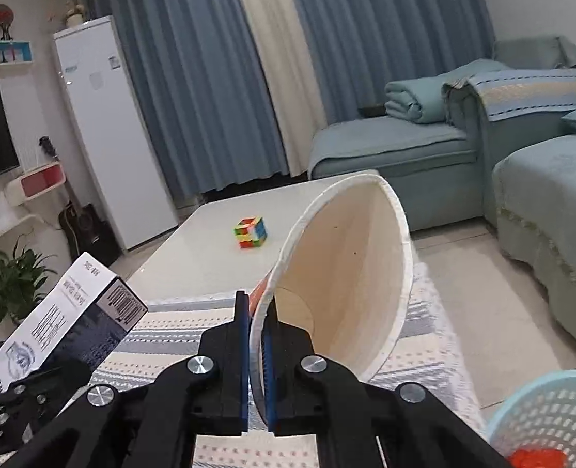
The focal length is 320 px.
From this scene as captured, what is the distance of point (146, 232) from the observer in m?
2.107

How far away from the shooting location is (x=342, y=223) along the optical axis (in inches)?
5.36

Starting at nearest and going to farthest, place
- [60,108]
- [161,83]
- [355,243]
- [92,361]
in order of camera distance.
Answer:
[355,243]
[92,361]
[60,108]
[161,83]

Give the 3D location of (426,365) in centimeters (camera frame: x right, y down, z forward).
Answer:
(16.5, 15.3, 32.5)

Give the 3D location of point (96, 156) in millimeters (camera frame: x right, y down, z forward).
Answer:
(-1267, -521, 1804)

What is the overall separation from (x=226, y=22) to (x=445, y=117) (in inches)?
63.72

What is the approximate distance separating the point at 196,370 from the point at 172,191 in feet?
8.230

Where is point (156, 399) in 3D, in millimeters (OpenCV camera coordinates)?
(-30, 39, 63)

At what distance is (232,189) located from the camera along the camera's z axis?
8.422ft

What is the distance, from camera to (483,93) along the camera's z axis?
868 millimetres

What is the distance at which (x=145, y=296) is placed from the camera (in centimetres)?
65.0

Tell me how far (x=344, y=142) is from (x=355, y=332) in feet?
4.411

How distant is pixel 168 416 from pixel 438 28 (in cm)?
252.2

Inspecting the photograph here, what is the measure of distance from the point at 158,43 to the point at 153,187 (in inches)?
44.14

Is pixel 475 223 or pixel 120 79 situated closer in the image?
pixel 475 223

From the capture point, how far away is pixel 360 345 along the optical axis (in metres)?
0.126

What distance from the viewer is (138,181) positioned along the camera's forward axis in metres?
2.004

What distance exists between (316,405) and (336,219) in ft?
0.267

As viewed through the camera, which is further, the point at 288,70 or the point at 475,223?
the point at 288,70

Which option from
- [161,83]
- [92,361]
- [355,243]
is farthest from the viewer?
[161,83]

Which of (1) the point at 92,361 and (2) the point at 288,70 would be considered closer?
(1) the point at 92,361

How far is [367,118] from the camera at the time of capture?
187.2 centimetres

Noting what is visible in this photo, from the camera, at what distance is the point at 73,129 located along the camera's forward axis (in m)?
1.858
